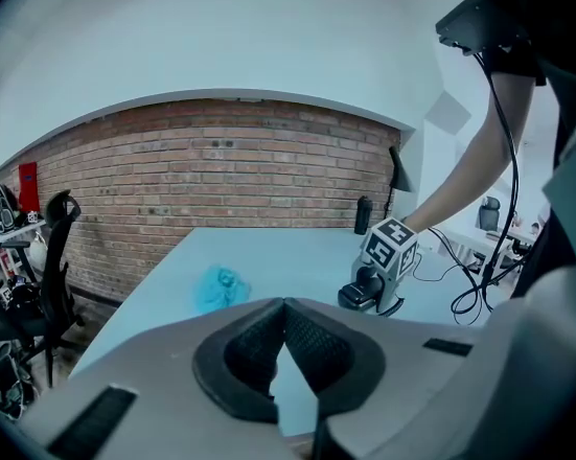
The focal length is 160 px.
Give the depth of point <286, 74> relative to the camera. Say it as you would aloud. five hundred millimetres
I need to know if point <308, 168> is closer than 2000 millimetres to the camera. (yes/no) yes
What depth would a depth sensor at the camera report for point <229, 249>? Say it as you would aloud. five hundred eighty-eight millimetres
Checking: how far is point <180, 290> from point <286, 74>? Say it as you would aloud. eight hundred eighty millimetres
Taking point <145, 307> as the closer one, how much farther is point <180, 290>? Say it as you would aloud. eighty millimetres
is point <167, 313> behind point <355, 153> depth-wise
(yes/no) no
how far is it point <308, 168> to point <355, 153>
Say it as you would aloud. three hundred five millimetres
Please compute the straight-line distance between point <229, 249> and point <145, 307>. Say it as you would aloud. three hundred fifty-three millimetres
